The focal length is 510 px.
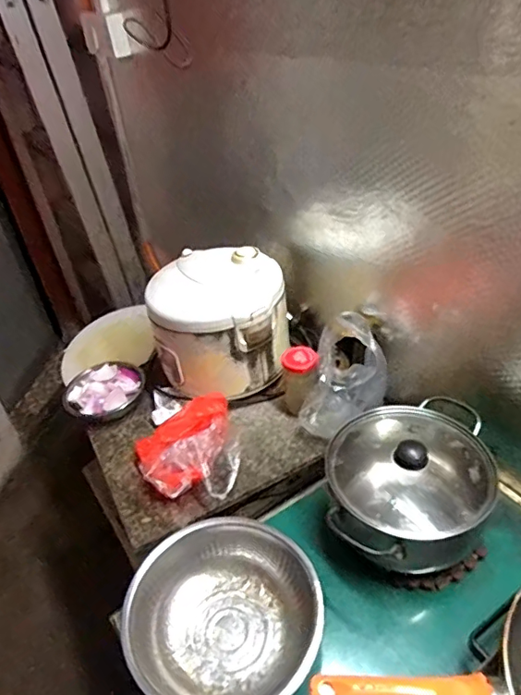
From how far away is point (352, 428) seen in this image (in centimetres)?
77.8

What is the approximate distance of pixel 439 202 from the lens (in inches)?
28.33

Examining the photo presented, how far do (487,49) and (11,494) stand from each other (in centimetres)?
199.4

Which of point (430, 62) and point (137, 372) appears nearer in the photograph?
point (430, 62)

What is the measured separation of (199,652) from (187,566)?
0.336ft

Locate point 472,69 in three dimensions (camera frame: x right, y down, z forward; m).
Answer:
(0.246, -0.322, 0.610)

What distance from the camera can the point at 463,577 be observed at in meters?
0.697

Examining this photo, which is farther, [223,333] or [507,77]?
[223,333]

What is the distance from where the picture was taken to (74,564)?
177.2 cm

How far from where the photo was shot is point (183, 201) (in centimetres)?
168.6

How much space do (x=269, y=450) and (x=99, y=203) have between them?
1.241 meters

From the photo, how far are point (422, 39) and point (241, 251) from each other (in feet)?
1.562

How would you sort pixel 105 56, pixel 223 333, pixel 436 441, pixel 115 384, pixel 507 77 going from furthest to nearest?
pixel 105 56 > pixel 115 384 > pixel 223 333 > pixel 436 441 > pixel 507 77

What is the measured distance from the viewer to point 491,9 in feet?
1.865

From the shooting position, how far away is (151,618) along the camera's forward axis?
2.110 feet

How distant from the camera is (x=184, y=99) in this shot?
146.6 centimetres

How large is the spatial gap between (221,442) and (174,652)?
0.998ft

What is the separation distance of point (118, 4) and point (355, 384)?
1.154 m

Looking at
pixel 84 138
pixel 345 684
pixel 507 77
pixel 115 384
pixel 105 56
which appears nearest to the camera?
pixel 345 684

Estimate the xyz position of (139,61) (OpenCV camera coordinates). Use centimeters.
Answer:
(-30.7, -72.6, 132.5)

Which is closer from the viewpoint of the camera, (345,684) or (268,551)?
(345,684)

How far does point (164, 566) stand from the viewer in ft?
2.173

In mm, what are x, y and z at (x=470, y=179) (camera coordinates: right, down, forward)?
(265, -211, 660)
